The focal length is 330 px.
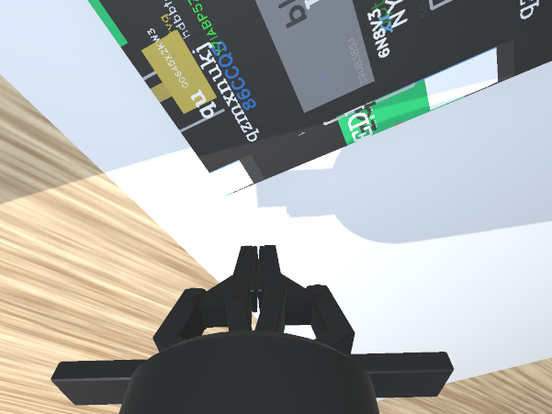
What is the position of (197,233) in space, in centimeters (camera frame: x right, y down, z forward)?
(-4.1, 1.4, 17.2)

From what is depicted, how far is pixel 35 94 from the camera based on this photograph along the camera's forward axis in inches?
4.96

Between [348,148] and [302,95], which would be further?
[348,148]

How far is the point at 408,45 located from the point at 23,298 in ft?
0.806

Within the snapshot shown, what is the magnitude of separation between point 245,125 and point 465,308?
0.638 feet

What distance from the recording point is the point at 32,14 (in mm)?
110

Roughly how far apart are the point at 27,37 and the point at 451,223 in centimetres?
20.0

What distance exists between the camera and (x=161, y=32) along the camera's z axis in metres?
0.106

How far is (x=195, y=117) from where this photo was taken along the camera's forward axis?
0.123m

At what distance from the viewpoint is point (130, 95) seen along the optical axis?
127 millimetres

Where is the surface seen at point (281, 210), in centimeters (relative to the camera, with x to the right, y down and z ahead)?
(0.3, 0.2, 16.4)

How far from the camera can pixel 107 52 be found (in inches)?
4.63

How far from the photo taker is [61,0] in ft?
0.353

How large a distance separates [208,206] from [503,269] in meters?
0.177

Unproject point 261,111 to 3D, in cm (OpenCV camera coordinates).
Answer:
(-0.6, -3.6, 12.2)

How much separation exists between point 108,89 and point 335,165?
0.098 m

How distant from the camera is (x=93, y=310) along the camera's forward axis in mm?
210

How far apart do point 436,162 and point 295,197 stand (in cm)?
6.7

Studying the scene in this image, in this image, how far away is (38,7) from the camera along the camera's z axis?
10.9cm
